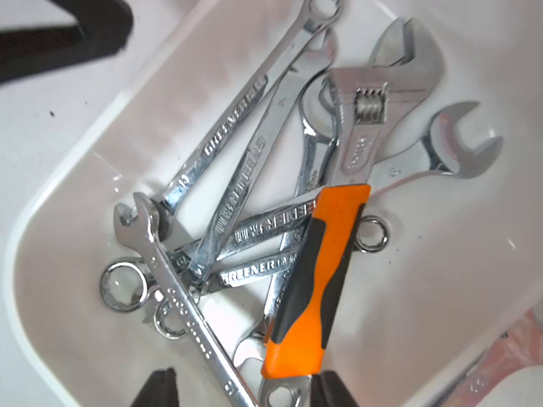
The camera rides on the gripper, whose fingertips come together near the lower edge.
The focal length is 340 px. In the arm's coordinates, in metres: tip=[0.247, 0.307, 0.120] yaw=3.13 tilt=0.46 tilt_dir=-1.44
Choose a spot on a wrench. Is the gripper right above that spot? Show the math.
Wrench: pixel (137, 224)
Going straight down, the gripper lands at: (266, 288)
Gap right in the image ≈ -0.075 m
Gap up in the image ≈ 0.035 m
Image right, in the arm's axes = (cos(yaw), sin(yaw)) = (cos(3.13), sin(3.13)) = (-1.000, 0.012)
Image up, in the arm's axes = (-sin(yaw), cos(yaw)) = (-0.012, -1.000)
Move = gap right · image right + gap up · image up = -0.075 · (-1.000, 0.012) + 0.035 · (-0.012, -1.000) = (0.075, -0.036) m
Goal = tip + move = (0.247, 0.307) + (0.075, -0.036) = (0.322, 0.271) m
Distance to move = √(0.075² + (-0.036)²) = 0.083 m
Lined up (within 0.02 m)? 0.083 ≥ 0.02, so no
